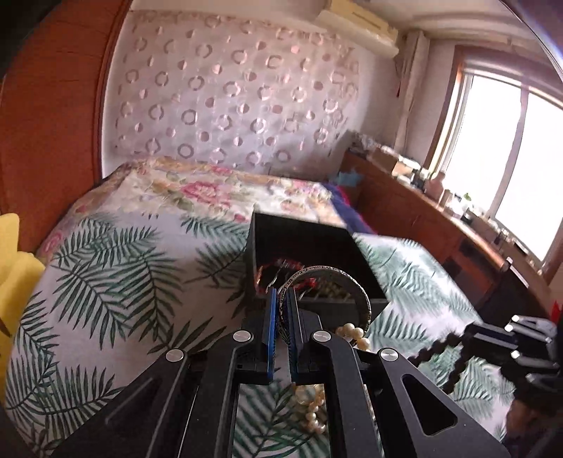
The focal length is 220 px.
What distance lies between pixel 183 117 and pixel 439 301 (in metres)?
2.06

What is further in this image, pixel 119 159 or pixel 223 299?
pixel 119 159

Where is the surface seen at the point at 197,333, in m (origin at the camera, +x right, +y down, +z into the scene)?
(-0.073, 0.082, 0.167)

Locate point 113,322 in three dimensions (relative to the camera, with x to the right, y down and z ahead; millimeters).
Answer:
(-153, 75, 142)

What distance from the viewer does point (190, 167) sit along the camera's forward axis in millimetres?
1178

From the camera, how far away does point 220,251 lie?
0.866 feet

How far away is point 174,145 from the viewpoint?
167.1 cm

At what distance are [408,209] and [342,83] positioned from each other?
4.480ft

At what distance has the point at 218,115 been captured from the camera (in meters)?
1.63

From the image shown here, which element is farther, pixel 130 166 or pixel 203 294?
pixel 130 166

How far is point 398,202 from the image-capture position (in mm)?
1462

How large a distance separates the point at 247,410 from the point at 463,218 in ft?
5.59

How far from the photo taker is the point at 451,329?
0.774ft

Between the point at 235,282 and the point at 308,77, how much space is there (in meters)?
2.06

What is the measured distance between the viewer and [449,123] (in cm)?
131.5

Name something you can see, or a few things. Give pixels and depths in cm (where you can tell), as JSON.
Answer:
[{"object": "open black box", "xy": [310, 243], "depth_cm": 27.2}, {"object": "silver bangle", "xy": [331, 278]}, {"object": "pearl strand", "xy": [352, 333]}, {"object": "wooden counter", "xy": [439, 217], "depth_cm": 112.3}]

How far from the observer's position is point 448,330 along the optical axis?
233 millimetres

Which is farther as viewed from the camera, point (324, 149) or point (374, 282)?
point (324, 149)
